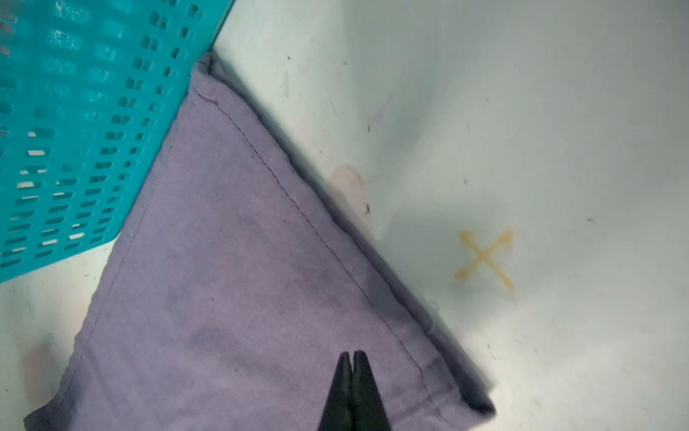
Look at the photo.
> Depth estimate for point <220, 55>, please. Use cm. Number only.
13.8
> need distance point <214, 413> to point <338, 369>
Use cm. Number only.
14.4
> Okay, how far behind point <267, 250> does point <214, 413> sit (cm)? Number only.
3.1
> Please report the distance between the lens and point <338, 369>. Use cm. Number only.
8.3
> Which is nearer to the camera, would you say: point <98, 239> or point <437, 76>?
point <437, 76>
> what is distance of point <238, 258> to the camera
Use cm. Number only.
14.4
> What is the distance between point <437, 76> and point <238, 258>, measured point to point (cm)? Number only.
13.4
